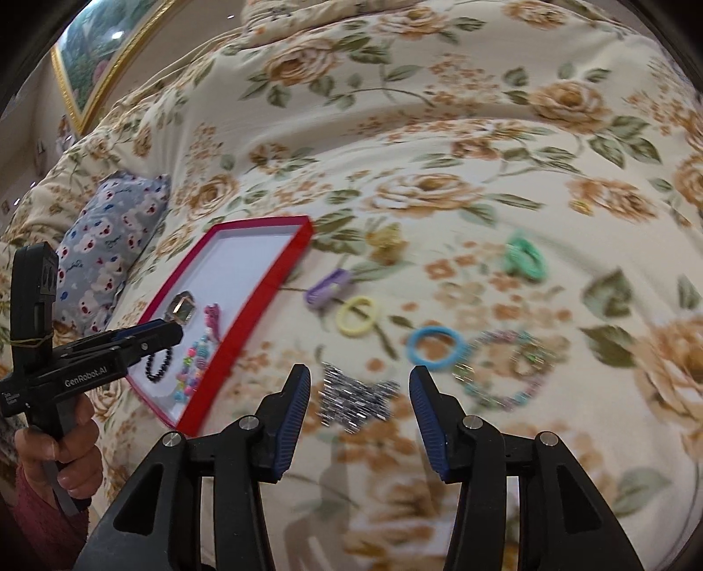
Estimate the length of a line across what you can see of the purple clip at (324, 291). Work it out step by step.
True size: about 4.9 cm
Opposite edges: (307, 305), (350, 272)
Size in pixels = sqrt((350 - 307)^2 + (305 - 272)^2) = 54 px
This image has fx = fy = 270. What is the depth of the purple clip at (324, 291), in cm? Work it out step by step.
Distance from the camera = focal length * true size / size in pixels = 270 * 4.9 / 54 = 24.5 cm
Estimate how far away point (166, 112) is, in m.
0.48
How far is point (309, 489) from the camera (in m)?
0.13
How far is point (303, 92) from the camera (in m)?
0.43
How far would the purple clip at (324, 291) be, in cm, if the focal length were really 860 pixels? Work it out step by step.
Distance from the camera = focal length * true size / size in pixels = 860 * 4.9 / 54 = 78.0 cm
